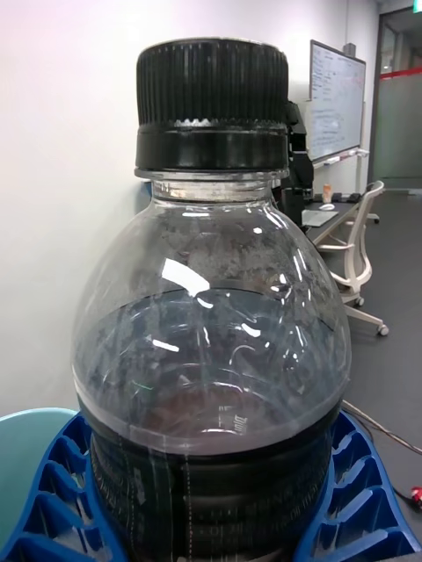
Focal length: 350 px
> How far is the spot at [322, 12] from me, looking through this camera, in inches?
Roughly 134.6in
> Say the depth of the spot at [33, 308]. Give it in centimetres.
Roughly 145.5cm
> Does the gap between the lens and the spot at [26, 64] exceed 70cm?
Yes
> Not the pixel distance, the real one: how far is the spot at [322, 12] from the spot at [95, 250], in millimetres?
Roughly 3538mm
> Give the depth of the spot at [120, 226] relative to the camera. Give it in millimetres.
Roughly 1762mm
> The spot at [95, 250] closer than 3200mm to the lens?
Yes
